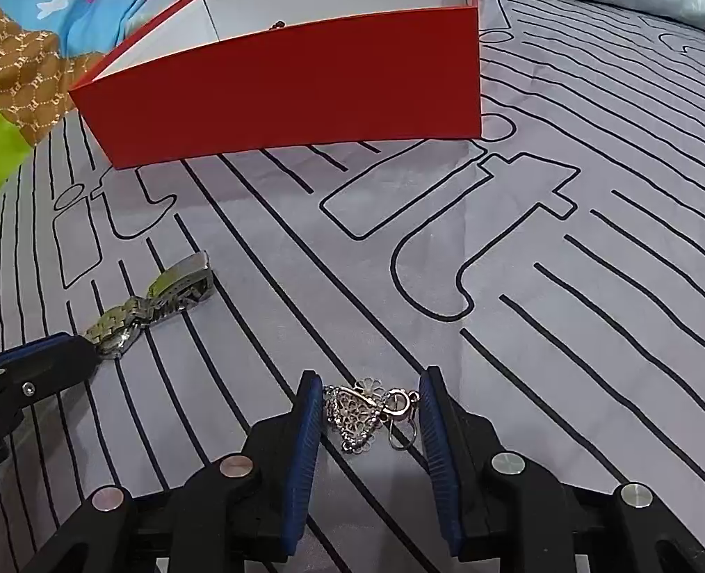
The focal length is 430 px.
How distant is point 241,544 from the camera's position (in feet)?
0.215

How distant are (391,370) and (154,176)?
0.604 ft

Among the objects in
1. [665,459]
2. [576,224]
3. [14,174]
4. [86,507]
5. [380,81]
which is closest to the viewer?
[86,507]

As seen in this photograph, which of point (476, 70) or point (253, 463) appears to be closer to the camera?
point (253, 463)

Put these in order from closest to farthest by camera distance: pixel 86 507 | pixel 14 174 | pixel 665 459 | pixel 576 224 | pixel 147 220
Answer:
pixel 86 507 < pixel 665 459 < pixel 576 224 < pixel 147 220 < pixel 14 174

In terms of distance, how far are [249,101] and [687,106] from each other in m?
0.244

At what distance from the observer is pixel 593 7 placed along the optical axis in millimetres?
272

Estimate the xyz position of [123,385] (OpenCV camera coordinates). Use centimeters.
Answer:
(-9.2, 4.0, 15.2)

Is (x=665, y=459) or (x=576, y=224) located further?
(x=576, y=224)

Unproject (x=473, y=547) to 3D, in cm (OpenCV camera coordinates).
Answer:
(2.1, 4.6, 6.4)

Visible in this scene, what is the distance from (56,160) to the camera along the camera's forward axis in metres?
0.286

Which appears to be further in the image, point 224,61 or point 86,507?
point 224,61

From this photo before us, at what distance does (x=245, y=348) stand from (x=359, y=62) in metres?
0.125

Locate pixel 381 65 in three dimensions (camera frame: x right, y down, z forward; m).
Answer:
(0.011, -0.093, 0.165)

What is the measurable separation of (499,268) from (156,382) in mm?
134

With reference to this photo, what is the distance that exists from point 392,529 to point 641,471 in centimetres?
7.4

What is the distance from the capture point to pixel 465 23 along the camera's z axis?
0.142 m

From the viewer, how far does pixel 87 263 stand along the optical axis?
0.651 feet

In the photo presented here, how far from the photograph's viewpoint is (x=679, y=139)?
0.164 meters

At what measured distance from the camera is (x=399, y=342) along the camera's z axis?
0.140 metres

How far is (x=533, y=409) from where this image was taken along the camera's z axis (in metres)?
0.116

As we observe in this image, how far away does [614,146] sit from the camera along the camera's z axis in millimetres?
169

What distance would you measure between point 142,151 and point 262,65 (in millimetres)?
105
